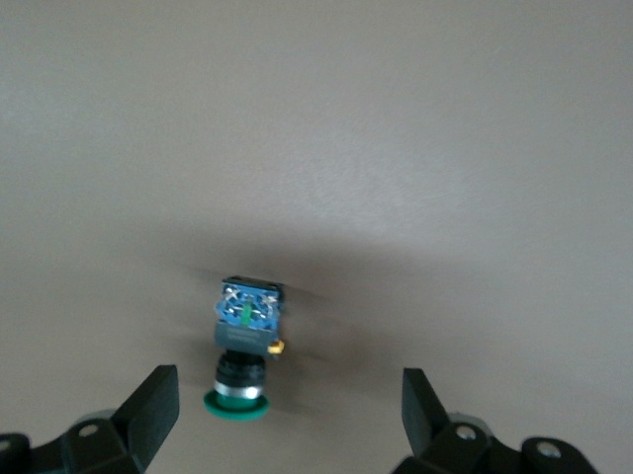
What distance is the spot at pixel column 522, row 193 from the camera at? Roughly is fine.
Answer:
23 cm
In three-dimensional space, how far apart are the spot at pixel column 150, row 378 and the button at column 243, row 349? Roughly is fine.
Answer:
8 cm
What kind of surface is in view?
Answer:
A plain, light greyish-beige surface
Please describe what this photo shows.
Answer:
A small part with a blue and grey body, a black and silver collar and a green cap lies on a plain, pale surface. Two black gripper fingers reach in from the bottom corners. The part casts a soft shadow, and nothing else is on the surface.
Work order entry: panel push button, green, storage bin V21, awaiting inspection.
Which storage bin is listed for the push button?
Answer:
V21
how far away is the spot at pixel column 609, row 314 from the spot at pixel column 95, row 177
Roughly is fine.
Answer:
34 cm
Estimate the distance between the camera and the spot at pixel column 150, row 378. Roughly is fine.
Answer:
14 cm
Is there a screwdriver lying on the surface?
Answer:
No, there isn't.
